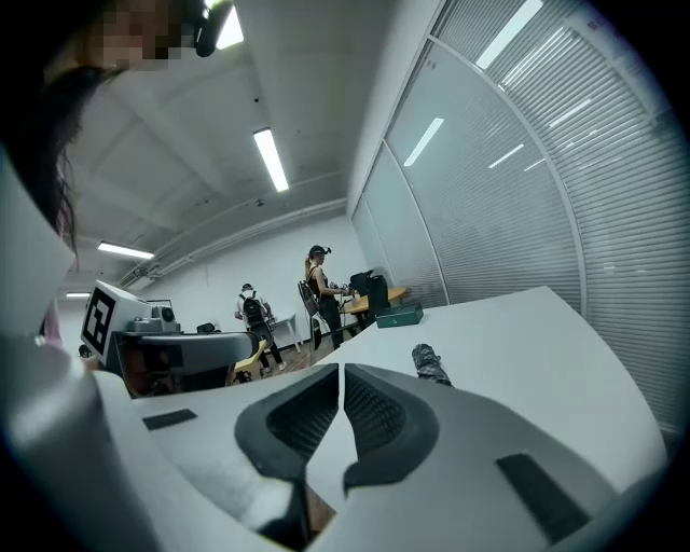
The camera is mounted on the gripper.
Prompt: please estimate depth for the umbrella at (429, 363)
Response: 36.4 cm.

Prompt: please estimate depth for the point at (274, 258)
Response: 339.4 cm.

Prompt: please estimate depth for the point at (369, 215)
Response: 253.7 cm.

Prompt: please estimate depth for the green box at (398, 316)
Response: 83.5 cm.

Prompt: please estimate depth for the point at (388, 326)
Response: 87.6 cm.

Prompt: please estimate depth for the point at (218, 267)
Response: 321.8 cm.

